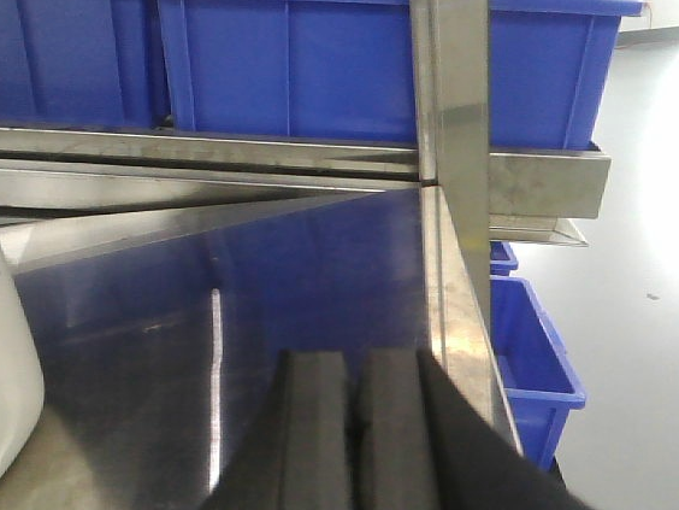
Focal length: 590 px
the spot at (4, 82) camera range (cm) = 62.5
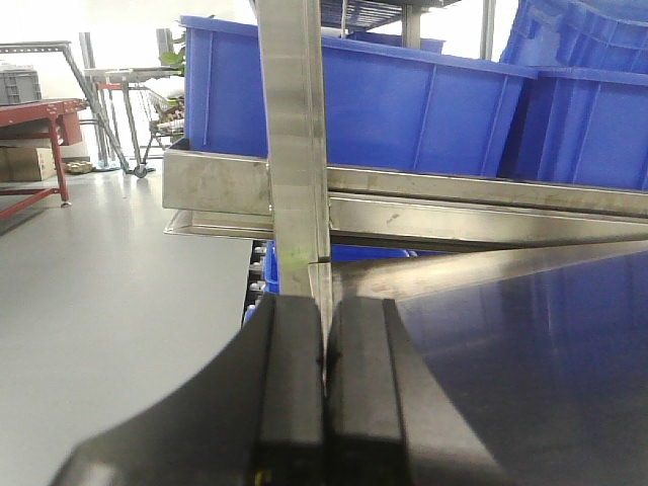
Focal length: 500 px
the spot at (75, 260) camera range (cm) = 237.6
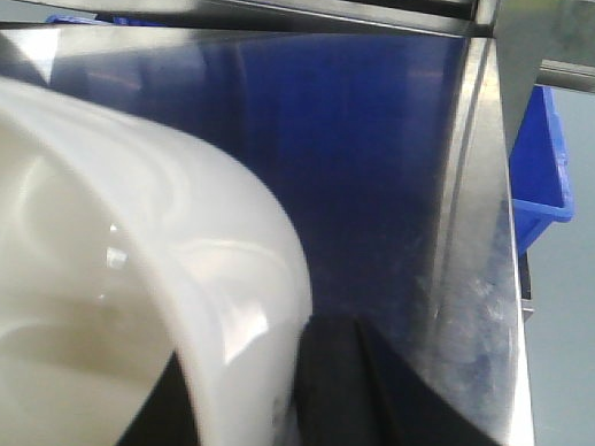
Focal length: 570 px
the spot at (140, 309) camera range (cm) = 17.3
